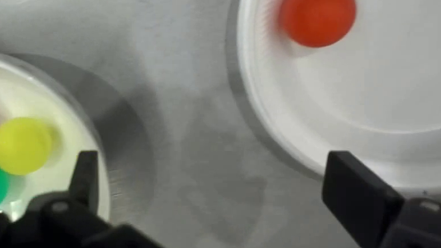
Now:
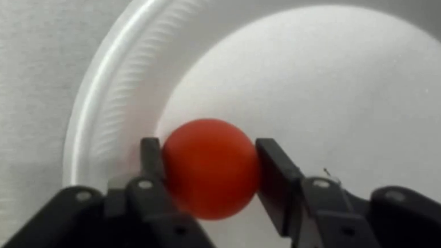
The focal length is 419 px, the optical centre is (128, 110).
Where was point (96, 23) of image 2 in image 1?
out of view
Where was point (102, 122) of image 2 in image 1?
[262, 18]
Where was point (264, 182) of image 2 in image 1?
on the gripper
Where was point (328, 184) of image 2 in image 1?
on the gripper
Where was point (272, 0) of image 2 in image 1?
out of view
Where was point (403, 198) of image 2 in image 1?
on the gripper
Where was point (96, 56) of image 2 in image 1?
out of view
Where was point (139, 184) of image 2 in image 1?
on the gripper
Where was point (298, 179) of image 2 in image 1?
on the gripper
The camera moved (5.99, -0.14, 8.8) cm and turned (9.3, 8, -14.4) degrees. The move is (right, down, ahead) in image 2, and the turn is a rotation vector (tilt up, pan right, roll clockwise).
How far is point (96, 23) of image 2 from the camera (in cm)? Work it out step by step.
In image 1: out of view, so can't triangulate
Depth by eye ≈ 18.6 cm
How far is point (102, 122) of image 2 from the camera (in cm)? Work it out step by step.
In image 1: (262, 18)
Lens distortion: small
Without the rotation = (262, 18) rotated by (-9.3, -8, 14.4) degrees = (208, 116)
Shift in x = 208 − 102 = 106 px
Pixels from centre = 208 − 128 = 80 px
Depth = (focal length × move right − pixels from centre × move ahead) ÷ shift = (419 × 5.99 − 80 × 8.8) ÷ 106 = (2509.81 − 704) ÷ 106 = 1805.81 ÷ 106 = 17.0 cm
